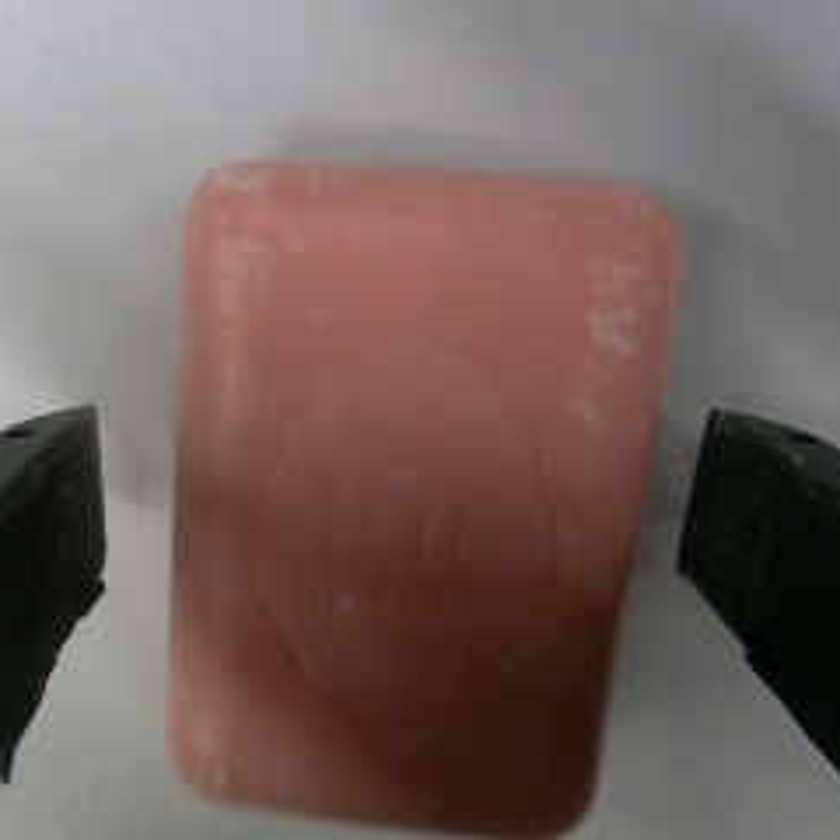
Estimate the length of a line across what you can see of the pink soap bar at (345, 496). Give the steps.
Physical size ≈ 5.1 cm
Endpoints: (177, 486), (642, 515)
Size in pixels = √((642 - 177)² + (515 - 486)²) = 466 px
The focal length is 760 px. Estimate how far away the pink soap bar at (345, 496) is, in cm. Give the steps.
Depth = focal length × physical size / size in pixels = 760 × 5.1 / 466 = 8.3 cm
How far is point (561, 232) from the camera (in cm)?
7.6
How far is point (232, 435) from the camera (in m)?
0.084
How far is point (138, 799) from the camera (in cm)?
12.8
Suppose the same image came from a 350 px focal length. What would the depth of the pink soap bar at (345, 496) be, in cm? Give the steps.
Depth = focal length × physical size / size in pixels = 350 × 5.1 / 466 = 3.8 cm
